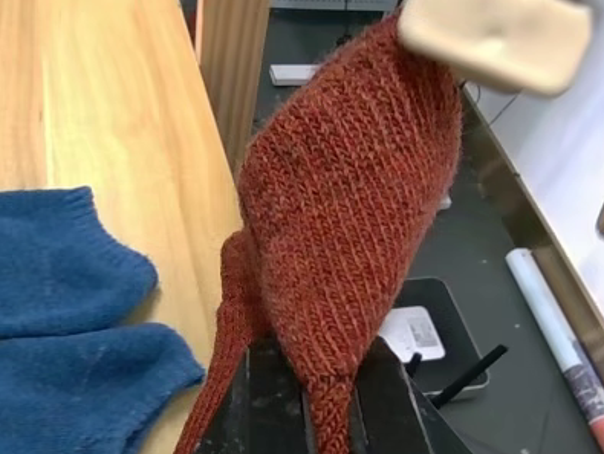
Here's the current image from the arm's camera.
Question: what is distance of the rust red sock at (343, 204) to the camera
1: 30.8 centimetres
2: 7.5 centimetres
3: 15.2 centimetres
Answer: 2

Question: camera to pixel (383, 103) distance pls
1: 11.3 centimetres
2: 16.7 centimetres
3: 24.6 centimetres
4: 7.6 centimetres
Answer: 4

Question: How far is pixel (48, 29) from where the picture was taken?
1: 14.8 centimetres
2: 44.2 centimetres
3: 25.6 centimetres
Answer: 2

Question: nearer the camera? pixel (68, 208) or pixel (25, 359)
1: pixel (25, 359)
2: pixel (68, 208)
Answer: 1

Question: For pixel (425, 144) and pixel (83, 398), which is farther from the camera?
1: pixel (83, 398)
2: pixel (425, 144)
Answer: 1

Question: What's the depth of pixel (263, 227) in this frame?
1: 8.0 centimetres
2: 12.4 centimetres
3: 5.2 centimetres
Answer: 1

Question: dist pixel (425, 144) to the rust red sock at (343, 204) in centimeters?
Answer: 1.3 centimetres

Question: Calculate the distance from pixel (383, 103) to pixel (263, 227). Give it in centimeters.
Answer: 2.2 centimetres

